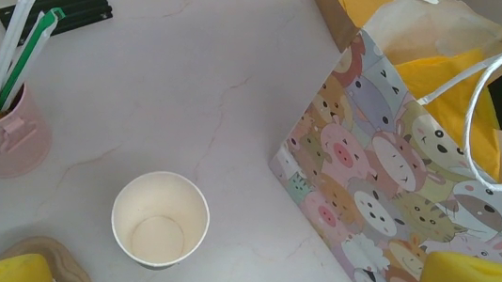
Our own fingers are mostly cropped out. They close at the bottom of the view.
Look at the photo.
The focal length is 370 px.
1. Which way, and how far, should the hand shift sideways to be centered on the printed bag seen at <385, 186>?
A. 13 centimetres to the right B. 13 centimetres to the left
A
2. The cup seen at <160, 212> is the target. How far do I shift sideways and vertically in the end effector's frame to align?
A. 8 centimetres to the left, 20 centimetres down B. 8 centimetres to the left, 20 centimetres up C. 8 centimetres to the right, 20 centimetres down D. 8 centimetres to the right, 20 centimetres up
A
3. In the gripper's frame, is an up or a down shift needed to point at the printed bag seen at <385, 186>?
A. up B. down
B
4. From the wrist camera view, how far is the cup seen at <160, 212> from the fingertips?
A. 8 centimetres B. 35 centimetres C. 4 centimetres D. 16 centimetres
B
